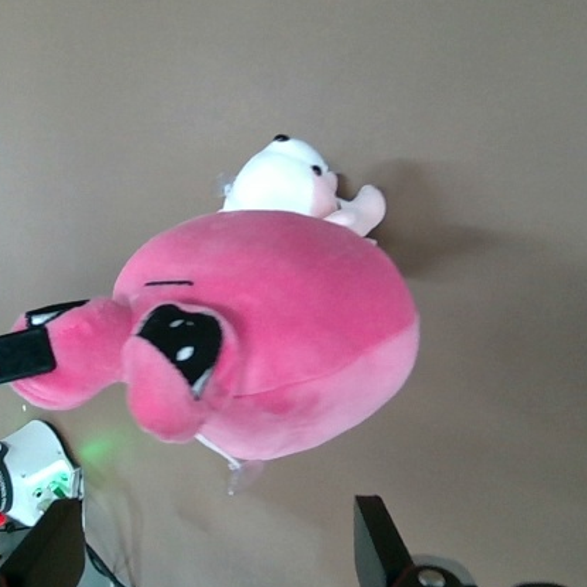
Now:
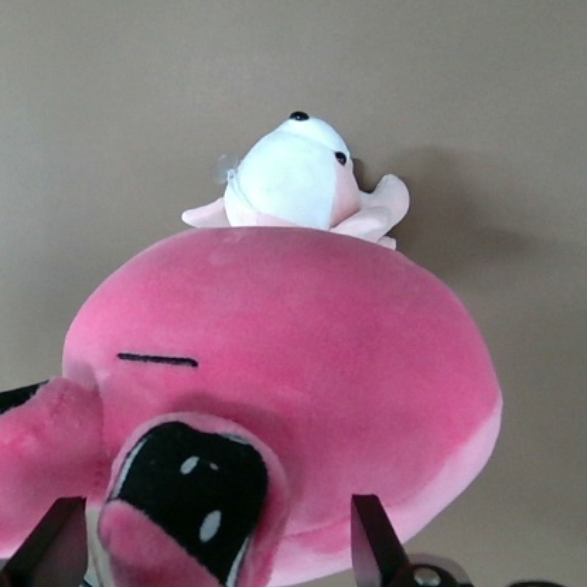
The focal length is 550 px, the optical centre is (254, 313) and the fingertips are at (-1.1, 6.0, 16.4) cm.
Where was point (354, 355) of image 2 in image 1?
[293, 280]
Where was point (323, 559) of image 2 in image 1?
[272, 419]
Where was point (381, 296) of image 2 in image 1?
[320, 248]
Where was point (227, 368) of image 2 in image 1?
[210, 285]
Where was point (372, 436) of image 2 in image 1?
[302, 329]
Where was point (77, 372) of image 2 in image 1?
[119, 298]
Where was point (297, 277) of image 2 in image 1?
[263, 234]
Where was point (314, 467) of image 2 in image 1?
[261, 346]
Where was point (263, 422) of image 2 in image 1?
[229, 313]
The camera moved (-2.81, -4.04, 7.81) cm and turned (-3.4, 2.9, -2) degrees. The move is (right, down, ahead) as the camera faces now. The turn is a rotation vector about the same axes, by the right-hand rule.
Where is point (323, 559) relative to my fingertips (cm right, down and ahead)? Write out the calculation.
Match in image 1: (272, 419)
Lens distortion: small
Without the rotation = (272, 419) rotated by (3.4, -2.9, 2) degrees = (241, 386)
Shift in y = 386 - 559 = -173 px
Pixels from centre = 386 - 313 = 73 px
Depth = (focal length * move down - pixels from centre * move ahead) / shift = (550 * (-4.04) - 73 * 7.81) / (-173) = (-2222 - 570.13) / (-173) = -2792.13 / (-173) = 16.1 cm
Right of the camera = (x - centre x) * depth / focal length = (323 - 254) * 16.1 / 550 = 2.0 cm
Down from the camera = (y - centre y) * depth / focal length = (559 - 313) * 16.1 / 550 = 7.2 cm
Offset = (right, down, depth) - fingertips = (2.0, 7.2, 16.1) - (-1.1, 6.0, 16.4) = (3.1, 1.2, -0.3) cm
If I closed now, would that point be between the fingertips? maybe
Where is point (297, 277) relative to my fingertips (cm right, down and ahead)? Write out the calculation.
Match in image 1: (263, 234)
Lens distortion: small
Without the rotation = (263, 234) rotated by (3.4, -2.9, 2) degrees = (238, 200)
Shift in y = 200 - 277 = -77 px
Pixels from centre = 200 - 313 = -113 px
Depth = (focal length * move down - pixels from centre * move ahead) / shift = (550 * (-4.04) - (-113) * 7.81) / (-77) = (-2222 - (-882.53)) / (-77) = -1339.47 / (-77) = 17.4 cm
Right of the camera = (x - centre x) * depth / focal length = (297 - 254) * 17.4 / 550 = 1.4 cm
Down from the camera = (y - centre y) * depth / focal length = (277 - 313) * 17.4 / 550 = -1.1 cm
Offset = (right, down, depth) - fingertips = (1.4, -1.1, 17.4) - (-1.1, 6.0, 16.4) = (2.5, -7.1, 1.0) cm
If I closed now, would that point be between the fingertips? no
